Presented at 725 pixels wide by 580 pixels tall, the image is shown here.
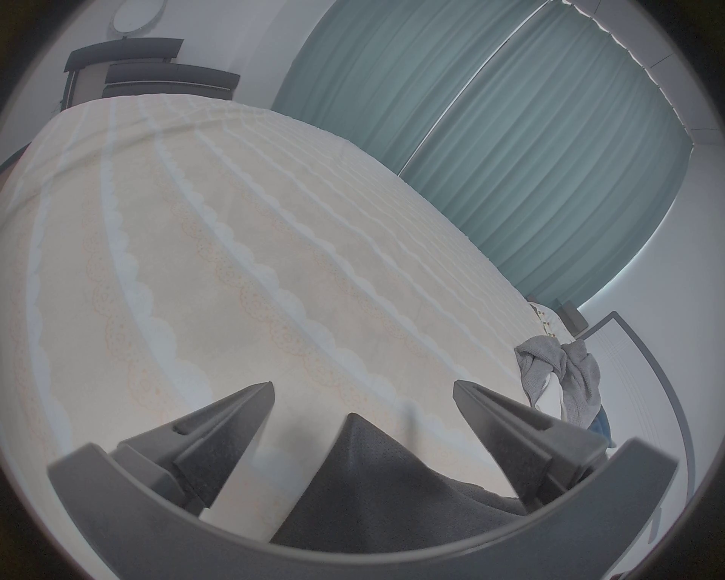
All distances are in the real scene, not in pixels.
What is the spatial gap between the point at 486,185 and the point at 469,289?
1159 millimetres

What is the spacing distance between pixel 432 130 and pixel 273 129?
1188 millimetres

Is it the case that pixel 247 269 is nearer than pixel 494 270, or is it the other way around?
pixel 247 269

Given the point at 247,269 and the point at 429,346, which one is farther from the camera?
the point at 429,346

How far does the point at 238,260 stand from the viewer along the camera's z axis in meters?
0.13

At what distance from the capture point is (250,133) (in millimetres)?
306

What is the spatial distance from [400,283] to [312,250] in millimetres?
110

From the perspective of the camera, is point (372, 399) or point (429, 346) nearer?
point (372, 399)

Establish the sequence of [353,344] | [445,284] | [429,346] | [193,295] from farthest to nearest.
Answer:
[445,284], [429,346], [353,344], [193,295]

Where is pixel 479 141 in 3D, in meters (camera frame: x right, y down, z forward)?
(0.772, -0.982, 0.967)

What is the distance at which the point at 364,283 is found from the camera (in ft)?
0.63

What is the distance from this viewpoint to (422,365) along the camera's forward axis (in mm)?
163

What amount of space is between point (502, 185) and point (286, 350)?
1.52 m

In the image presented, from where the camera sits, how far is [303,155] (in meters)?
0.36

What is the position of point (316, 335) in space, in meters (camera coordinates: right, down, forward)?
(-0.030, 0.030, 0.127)

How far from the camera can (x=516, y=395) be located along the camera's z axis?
0.22 metres

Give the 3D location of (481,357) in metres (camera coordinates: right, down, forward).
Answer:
(0.160, 0.090, 0.230)

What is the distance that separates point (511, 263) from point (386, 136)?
1.30 m

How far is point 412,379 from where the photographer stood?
0.15 m

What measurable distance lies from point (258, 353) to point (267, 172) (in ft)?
0.82

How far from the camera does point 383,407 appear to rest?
11.8 centimetres

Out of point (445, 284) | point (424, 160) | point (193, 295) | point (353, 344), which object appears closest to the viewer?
point (193, 295)

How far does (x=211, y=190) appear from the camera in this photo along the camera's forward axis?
0.15 meters
